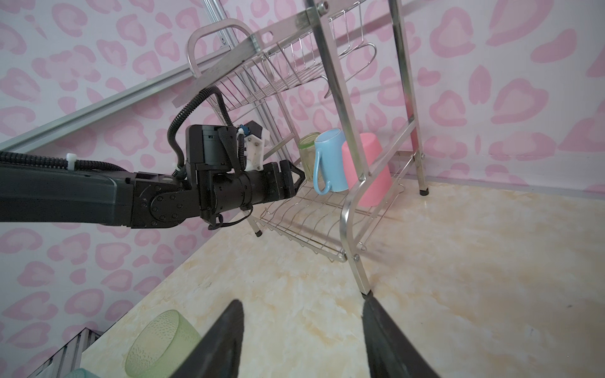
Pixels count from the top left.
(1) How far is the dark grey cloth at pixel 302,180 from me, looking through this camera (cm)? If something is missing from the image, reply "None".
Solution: None
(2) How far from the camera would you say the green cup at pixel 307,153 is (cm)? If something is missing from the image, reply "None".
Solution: 49.3 cm
